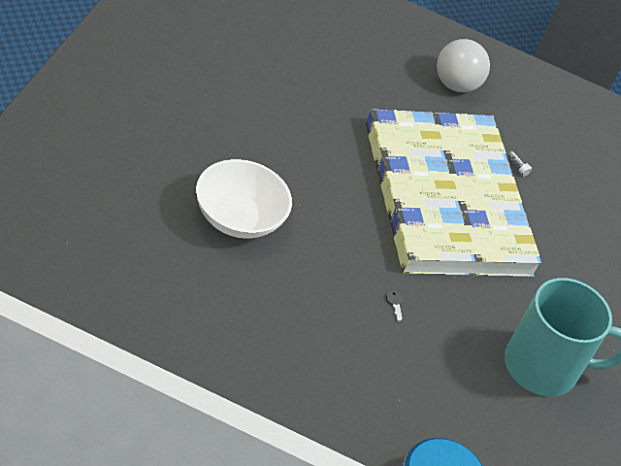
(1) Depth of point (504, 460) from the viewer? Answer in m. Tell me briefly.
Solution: Its depth is about 1.49 m.
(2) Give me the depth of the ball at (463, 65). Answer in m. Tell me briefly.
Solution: The depth is 1.80 m.
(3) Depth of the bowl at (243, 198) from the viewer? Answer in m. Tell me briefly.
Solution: It's 1.64 m away.
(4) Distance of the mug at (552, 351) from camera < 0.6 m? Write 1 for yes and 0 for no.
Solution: 0
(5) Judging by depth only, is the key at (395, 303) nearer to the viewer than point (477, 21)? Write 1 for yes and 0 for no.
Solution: 1
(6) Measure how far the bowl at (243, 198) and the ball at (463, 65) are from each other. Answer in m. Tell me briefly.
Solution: 0.35 m or so.
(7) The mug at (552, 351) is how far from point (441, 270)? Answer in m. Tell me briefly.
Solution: Somewhere around 0.18 m.
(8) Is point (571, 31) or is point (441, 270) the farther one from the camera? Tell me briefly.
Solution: Point (571, 31) lies farther out.
